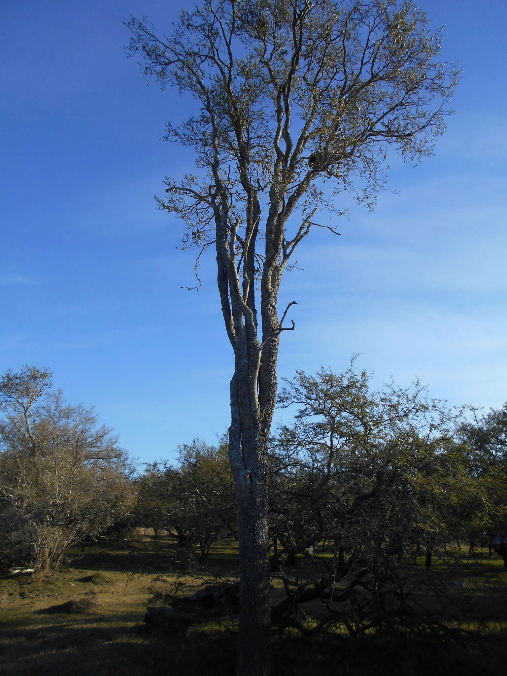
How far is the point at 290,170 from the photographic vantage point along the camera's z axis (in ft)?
29.0

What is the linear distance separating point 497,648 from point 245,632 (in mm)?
3478

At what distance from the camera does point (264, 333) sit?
26.1ft

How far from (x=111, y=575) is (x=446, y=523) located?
53.7 ft

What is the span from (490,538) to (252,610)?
5.55m

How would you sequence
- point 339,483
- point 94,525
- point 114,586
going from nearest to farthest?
point 339,483
point 114,586
point 94,525

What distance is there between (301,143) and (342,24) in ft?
9.10

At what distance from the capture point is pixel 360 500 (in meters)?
6.89

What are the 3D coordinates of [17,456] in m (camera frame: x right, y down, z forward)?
(-12.20, 6.11, 21.98)

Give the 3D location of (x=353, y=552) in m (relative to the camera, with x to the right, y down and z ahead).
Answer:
(1.51, 3.23, 6.39)

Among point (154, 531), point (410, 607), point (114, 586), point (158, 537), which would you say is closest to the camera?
point (410, 607)

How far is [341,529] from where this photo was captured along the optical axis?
6457 mm

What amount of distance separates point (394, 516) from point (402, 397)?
7.62 ft

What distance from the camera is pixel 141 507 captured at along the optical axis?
13016 mm

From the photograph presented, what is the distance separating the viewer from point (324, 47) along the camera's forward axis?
9.32 metres

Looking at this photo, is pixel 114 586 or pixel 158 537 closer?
pixel 158 537

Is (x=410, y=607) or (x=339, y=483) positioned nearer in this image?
(x=410, y=607)

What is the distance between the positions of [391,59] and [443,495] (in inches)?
347

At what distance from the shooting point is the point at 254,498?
6.58 metres

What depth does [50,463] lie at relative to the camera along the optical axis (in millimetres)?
19781

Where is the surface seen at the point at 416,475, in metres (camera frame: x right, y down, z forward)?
(2.52, 2.12, 6.58)

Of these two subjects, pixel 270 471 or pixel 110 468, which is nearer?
pixel 270 471

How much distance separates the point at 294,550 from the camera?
7.44 meters
